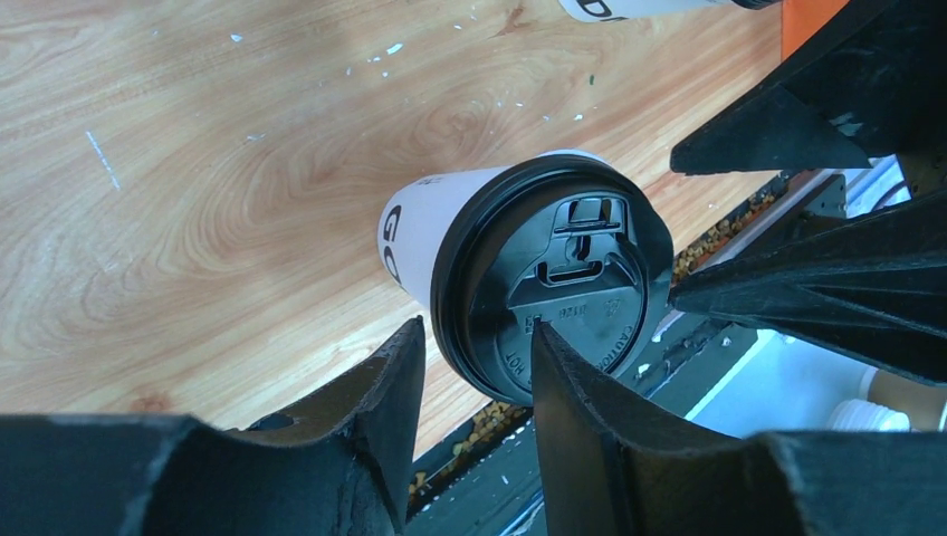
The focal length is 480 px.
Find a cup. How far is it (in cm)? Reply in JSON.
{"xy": [520, 245], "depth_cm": 14.1}
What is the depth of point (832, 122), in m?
0.16
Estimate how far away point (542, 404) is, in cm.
11.6
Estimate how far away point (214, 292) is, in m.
0.21
